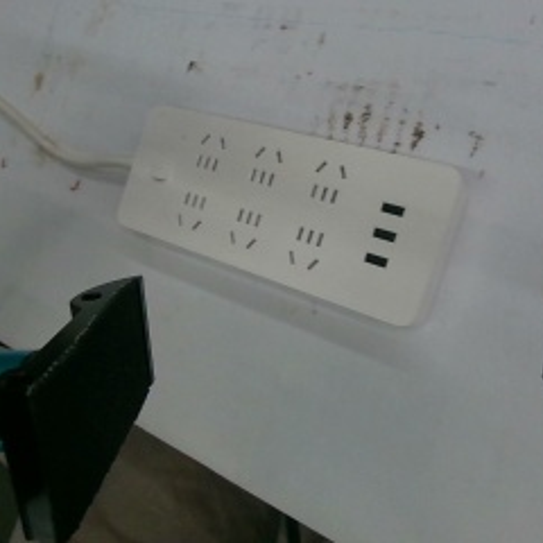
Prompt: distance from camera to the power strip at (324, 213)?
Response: 274 mm

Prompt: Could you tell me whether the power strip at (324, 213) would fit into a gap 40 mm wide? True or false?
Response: false

